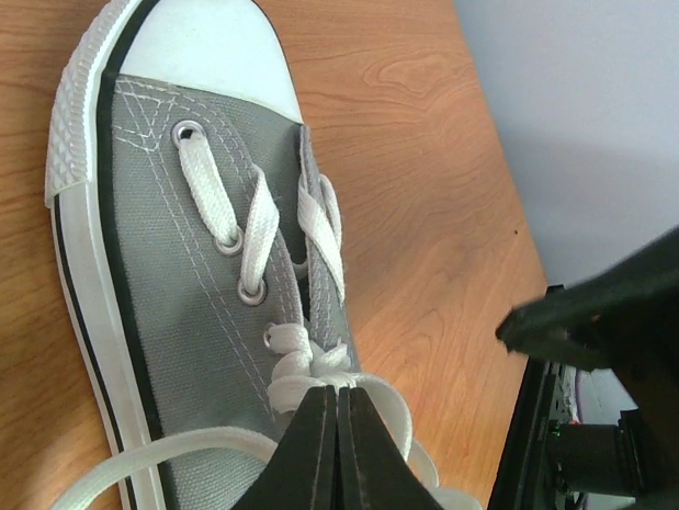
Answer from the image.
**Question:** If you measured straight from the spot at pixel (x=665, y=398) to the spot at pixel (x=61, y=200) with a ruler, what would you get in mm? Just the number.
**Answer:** 216

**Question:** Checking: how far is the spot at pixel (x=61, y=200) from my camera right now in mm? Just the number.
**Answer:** 117

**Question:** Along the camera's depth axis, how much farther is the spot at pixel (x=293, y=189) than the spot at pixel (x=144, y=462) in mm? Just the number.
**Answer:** 33

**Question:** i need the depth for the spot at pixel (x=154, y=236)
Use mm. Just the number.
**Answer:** 120

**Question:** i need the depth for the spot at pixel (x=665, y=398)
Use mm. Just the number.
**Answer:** 161

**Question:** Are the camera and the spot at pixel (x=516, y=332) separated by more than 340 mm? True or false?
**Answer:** False

